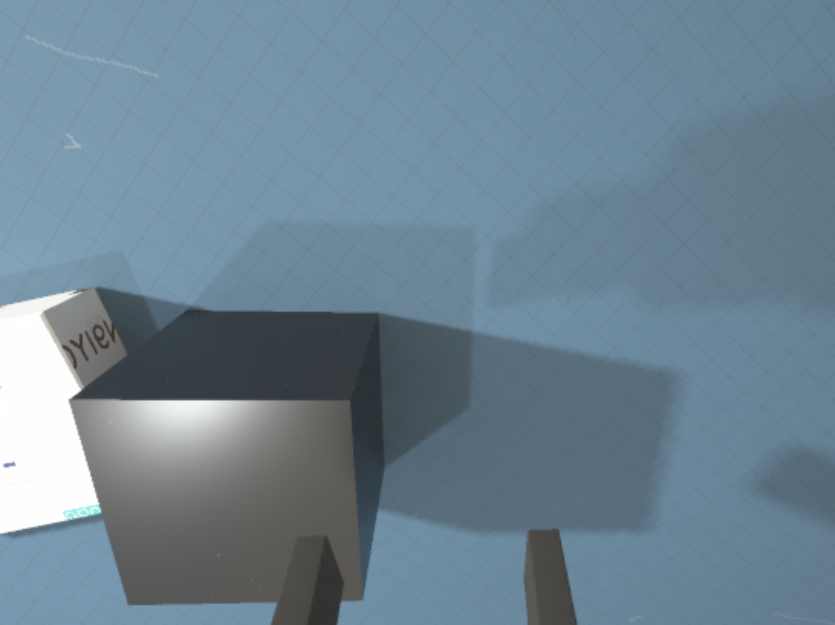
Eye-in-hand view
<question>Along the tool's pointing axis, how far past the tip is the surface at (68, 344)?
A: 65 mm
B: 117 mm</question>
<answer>A</answer>
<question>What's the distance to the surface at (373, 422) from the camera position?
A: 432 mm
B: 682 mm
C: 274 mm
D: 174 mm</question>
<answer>D</answer>
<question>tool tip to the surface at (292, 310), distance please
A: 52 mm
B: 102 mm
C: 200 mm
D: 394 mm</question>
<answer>B</answer>
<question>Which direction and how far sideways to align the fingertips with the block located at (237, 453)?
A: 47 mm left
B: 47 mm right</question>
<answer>A</answer>
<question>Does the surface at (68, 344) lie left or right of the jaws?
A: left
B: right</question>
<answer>A</answer>
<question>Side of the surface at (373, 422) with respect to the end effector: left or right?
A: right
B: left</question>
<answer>B</answer>
